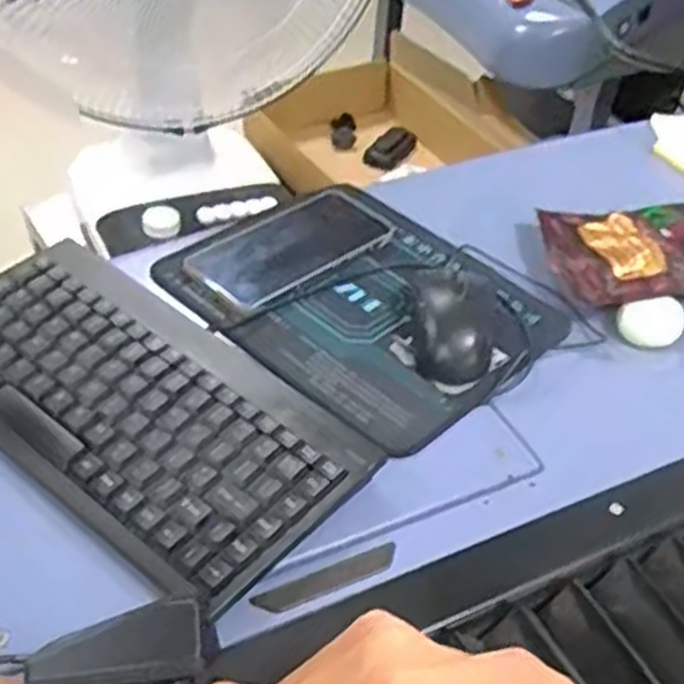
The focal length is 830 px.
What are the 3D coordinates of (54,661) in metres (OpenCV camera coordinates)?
(-0.110, 0.122, 0.307)

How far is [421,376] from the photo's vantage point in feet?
1.856

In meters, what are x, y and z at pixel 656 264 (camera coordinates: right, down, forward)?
(0.254, -0.062, 0.677)

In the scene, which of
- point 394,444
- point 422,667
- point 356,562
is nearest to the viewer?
point 422,667

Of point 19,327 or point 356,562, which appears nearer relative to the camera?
point 356,562

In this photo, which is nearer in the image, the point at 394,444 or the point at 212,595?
the point at 212,595

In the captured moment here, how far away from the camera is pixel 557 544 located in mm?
474

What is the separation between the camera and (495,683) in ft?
0.920

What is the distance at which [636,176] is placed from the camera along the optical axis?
79.9cm

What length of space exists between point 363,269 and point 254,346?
121 millimetres

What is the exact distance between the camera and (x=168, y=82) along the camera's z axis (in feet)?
3.466

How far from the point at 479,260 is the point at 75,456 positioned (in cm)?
35.4

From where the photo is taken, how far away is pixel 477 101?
5.221 feet

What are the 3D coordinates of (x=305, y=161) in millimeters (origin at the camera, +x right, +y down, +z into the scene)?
(-57, -279, 1343)

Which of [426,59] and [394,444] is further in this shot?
[426,59]

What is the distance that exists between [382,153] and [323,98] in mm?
122

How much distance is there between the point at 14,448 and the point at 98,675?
0.218m

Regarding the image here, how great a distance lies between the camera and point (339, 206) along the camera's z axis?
26.92 inches

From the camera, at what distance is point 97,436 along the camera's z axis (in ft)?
1.573

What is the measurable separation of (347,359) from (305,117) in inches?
32.78

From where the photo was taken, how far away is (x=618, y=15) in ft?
4.797

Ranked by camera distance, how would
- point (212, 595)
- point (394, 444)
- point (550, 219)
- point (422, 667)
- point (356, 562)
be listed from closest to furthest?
point (422, 667) < point (212, 595) < point (356, 562) < point (394, 444) < point (550, 219)

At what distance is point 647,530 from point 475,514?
0.107 metres
